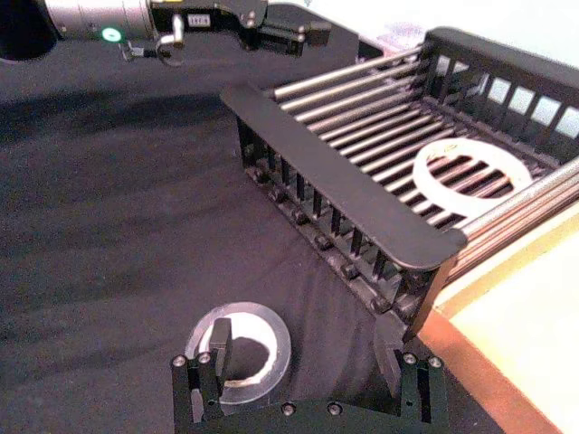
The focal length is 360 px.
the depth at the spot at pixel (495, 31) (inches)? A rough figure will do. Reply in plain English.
In this image, the depth of the spot at pixel (495, 31) is roughly 17 in.
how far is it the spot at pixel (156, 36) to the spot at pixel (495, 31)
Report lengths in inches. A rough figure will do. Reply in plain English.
Measured point to point, the spot at pixel (156, 36) and the spot at pixel (495, 31) are 15 in apart.
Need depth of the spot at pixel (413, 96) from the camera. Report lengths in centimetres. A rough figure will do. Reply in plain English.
The camera sees the spot at pixel (413, 96) at a depth of 41 cm.
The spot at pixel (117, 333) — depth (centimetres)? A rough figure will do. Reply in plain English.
The spot at pixel (117, 333) lies at roughly 24 cm from the camera.
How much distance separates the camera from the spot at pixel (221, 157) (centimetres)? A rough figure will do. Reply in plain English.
The camera sees the spot at pixel (221, 157) at a depth of 37 cm.
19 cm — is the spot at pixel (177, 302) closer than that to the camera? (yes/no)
No
